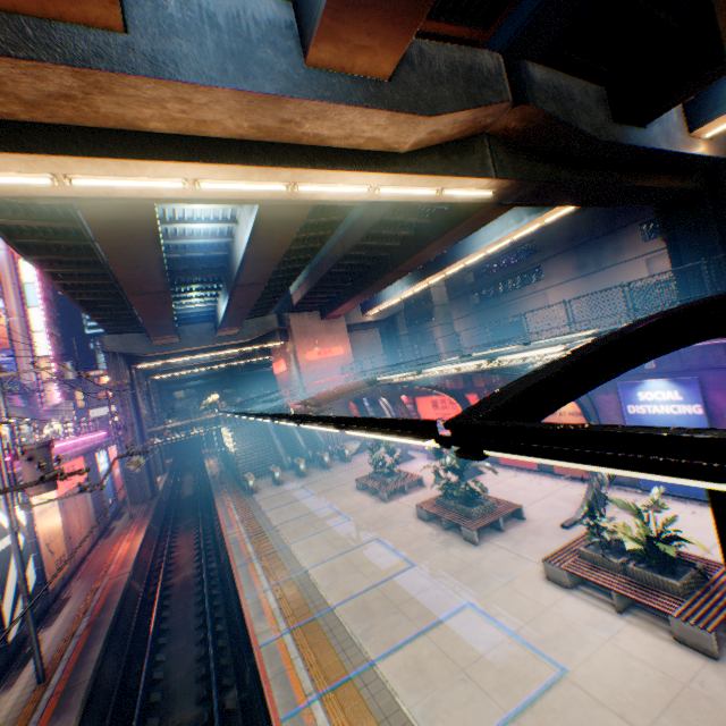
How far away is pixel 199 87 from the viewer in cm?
680

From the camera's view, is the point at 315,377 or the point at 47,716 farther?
the point at 315,377

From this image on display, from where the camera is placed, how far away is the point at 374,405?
34625 mm

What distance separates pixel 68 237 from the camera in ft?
51.0

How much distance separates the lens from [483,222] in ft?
66.5

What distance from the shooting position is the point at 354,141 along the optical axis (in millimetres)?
9359

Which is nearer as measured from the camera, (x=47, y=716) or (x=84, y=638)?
(x=47, y=716)

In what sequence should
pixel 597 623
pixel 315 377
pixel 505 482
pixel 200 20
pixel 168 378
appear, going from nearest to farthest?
pixel 200 20
pixel 597 623
pixel 505 482
pixel 315 377
pixel 168 378

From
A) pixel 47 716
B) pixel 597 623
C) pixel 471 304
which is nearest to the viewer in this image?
pixel 597 623

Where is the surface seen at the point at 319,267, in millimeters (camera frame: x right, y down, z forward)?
(-3559, -7810, 29578)

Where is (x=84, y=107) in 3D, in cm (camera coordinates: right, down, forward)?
(-513, -471, 669)

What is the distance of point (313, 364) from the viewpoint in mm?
40094

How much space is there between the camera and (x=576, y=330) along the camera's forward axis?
8.78 m

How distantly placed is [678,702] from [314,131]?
1381 centimetres

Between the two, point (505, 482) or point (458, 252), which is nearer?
point (505, 482)

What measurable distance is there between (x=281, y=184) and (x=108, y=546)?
24861mm

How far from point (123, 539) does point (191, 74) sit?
86.7 ft

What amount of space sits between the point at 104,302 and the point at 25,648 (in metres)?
19.4

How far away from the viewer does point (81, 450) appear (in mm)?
23125

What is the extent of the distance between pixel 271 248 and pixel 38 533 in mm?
15283

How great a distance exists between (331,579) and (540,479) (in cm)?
1140

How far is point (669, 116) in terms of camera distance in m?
14.5

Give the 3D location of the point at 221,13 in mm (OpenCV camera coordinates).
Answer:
(-2761, -6843, 7098)
